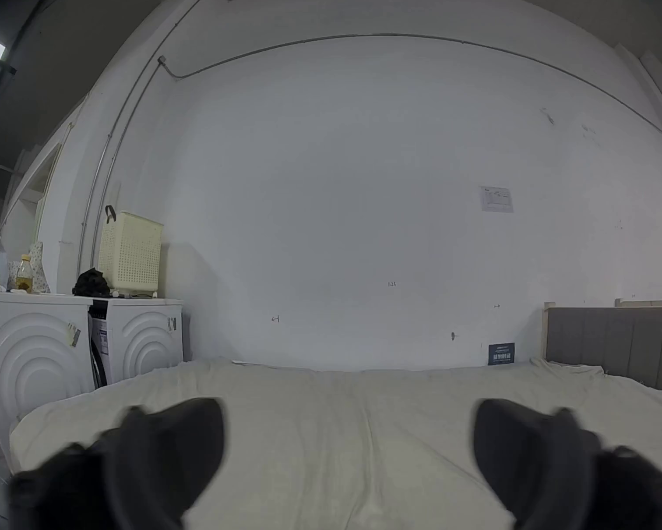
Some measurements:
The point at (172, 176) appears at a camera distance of 168.8 cm.
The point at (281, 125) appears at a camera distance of 157.5 cm.
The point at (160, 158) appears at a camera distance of 176.0 cm.
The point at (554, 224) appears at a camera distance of 116.7 cm.
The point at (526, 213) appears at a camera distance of 121.4 cm.
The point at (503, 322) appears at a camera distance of 115.1 cm.
